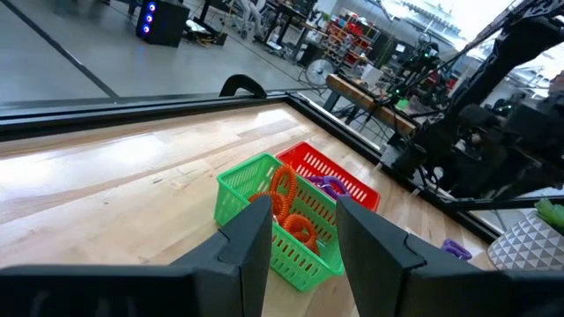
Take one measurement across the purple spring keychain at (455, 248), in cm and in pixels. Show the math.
Actual size: about 5.5 cm
Endpoints: (443, 242), (471, 257)
Apparent size = sqrt((471 - 443)^2 + (257 - 242)^2) = 32 px
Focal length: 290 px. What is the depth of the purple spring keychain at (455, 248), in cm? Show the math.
Depth = focal length * actual size / apparent size = 290 * 5.5 / 32 = 49.8 cm
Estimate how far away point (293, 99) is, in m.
0.820
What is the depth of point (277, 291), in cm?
27.7
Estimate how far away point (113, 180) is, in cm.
29.1
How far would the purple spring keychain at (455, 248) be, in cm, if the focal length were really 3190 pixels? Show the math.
Depth = focal length * actual size / apparent size = 3190 * 5.5 / 32 = 548.3 cm
